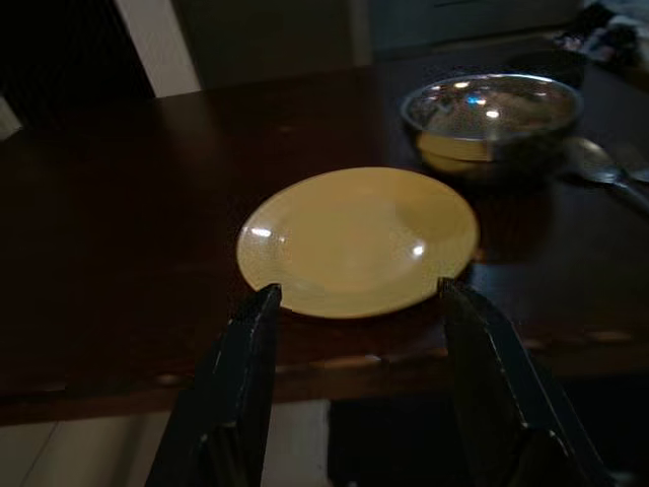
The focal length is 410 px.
<question>Give a pixel on the yellow plate, and its distance along the optical axis in centimetres.</question>
<answer>(357, 240), 37.7 centimeters</answer>
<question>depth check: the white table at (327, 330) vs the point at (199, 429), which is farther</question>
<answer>no white table visible</answer>
<question>What's the camera depth reading for the point at (593, 298) (centimetres)? Just the number.</question>
<answer>29.1</answer>
<question>Which of the two, the point at (43, 394) or the point at (342, 448), is further from the camera?</question>
<answer>point at (342, 448)</answer>
